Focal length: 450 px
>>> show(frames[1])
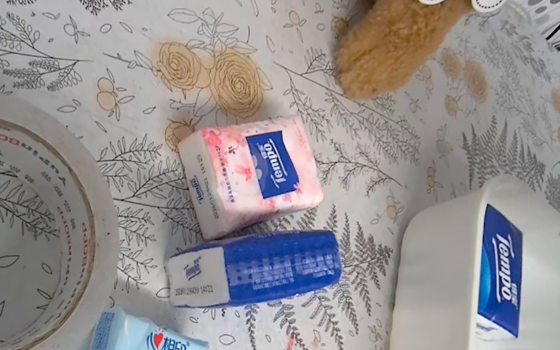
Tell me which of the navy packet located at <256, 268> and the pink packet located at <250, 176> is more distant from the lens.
the pink packet
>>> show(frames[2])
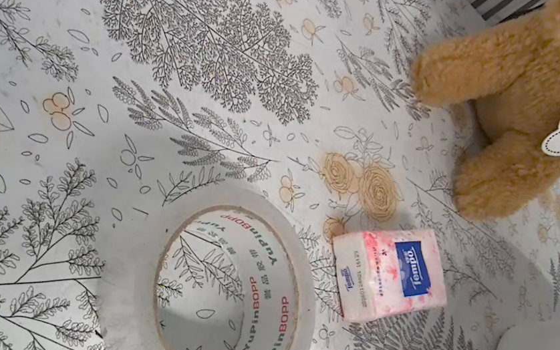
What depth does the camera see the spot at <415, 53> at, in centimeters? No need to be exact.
43 centimeters
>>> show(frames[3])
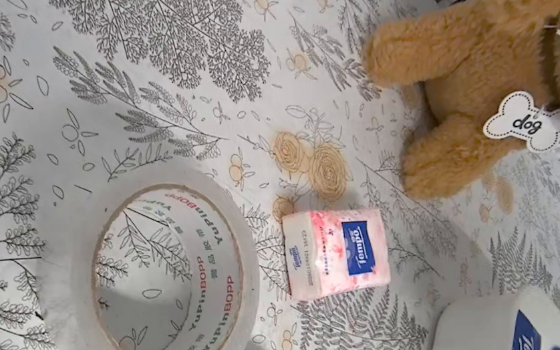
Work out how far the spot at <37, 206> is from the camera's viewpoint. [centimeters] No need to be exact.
19 centimeters
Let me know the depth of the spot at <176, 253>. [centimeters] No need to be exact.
24 centimeters
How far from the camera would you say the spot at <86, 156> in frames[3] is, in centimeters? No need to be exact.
22 centimeters
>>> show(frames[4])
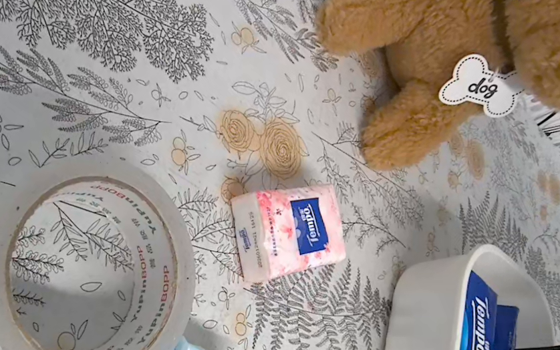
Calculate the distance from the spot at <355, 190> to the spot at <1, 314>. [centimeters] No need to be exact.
30 centimeters
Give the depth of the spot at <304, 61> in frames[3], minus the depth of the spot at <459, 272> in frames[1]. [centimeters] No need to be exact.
6 centimeters
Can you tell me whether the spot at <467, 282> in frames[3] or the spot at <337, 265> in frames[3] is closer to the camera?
the spot at <337, 265> in frames[3]
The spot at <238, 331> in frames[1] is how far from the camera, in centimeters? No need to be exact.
25 centimeters
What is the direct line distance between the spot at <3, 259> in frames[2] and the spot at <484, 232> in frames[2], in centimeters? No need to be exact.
39 centimeters
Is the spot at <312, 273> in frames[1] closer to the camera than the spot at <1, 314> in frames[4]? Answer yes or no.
no
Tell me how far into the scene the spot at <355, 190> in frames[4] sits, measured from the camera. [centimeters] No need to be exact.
39 centimeters
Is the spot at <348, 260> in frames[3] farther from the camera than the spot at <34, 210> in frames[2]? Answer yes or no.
yes
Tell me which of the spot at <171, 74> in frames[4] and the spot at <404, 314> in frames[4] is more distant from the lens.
the spot at <404, 314> in frames[4]
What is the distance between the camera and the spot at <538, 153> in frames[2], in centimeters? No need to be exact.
39 centimeters
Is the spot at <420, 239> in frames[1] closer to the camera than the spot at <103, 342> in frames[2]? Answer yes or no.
no
